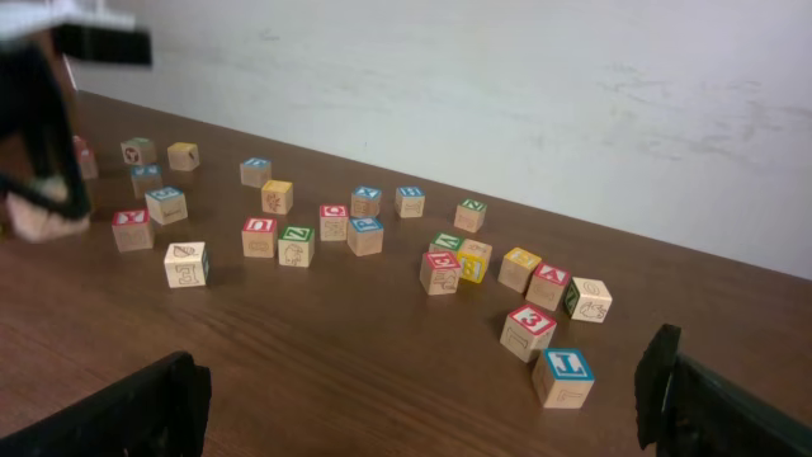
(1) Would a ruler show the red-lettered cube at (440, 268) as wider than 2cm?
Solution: Yes.
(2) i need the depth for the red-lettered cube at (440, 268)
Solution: 39.2cm.
